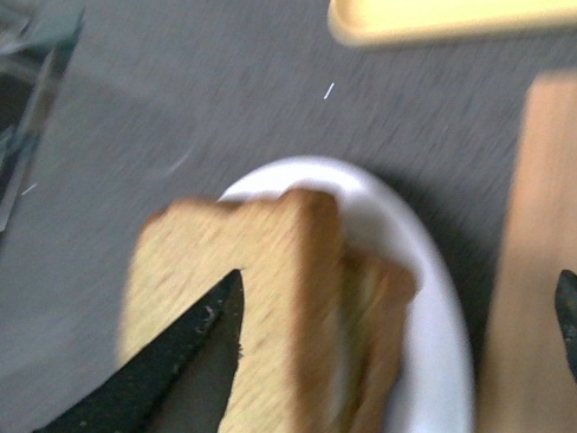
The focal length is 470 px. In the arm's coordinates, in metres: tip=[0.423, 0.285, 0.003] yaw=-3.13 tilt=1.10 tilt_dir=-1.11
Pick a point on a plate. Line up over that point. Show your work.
Plate: at (439, 324)
Spot straight below the gripper: (530, 320)
Offset right in the image: about -0.032 m
Offset up in the image: about 0.000 m
Image right, in the arm's axes = (cos(yaw), sin(yaw)) = (cos(-3.13), sin(-3.13)) = (-1.000, -0.012)
Image up, in the arm's axes = (-sin(yaw), cos(yaw)) = (0.012, -1.000)
Move = offset right * image right + offset up * image up = -0.032 * (-1.000, -0.012) + 0.000 * (0.012, -1.000) = (0.032, 0.000) m
Target = tip + move = (0.423, 0.285) + (0.032, 0.000) = (0.455, 0.285) m
Distance to move = sqrt(0.032^2 + 0.000^2) = 0.032 m
Lined up before moving (within 0.02 m)? 0.032 >= 0.02, so no
